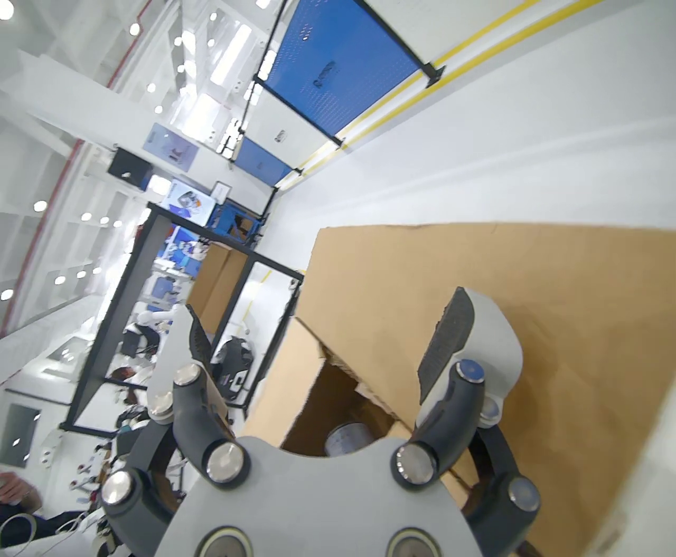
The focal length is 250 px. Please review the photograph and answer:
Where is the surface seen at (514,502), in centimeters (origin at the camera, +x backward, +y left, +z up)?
(-6.1, -4.5, -5.9)

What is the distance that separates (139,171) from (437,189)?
3.716m

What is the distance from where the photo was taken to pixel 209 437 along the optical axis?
61 millimetres

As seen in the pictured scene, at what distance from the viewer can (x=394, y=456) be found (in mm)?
56

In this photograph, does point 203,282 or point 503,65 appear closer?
point 203,282

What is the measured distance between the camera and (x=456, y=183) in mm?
1246

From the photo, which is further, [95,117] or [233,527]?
[95,117]

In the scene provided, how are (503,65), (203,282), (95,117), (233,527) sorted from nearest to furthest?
(233,527), (203,282), (503,65), (95,117)

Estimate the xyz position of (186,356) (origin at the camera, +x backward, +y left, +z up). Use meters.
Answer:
(-0.086, 0.052, -0.029)

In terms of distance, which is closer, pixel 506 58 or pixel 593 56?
pixel 593 56

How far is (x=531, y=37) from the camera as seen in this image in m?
1.208

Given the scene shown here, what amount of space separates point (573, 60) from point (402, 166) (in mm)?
929

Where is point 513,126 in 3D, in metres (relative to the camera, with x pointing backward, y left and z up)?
(-1.105, -0.788, 0.654)

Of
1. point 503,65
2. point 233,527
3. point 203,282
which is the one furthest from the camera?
point 503,65

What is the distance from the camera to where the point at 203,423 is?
64mm

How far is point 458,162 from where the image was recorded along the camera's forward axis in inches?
50.69

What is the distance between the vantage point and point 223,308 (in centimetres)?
82.9

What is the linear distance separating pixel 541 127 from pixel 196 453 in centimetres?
142.3

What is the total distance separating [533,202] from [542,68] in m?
0.761

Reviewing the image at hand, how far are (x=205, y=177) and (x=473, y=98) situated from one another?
11.088ft

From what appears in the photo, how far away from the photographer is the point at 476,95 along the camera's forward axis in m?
1.388

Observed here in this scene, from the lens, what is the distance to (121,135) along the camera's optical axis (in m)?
3.088

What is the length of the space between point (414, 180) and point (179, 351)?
64.08 inches
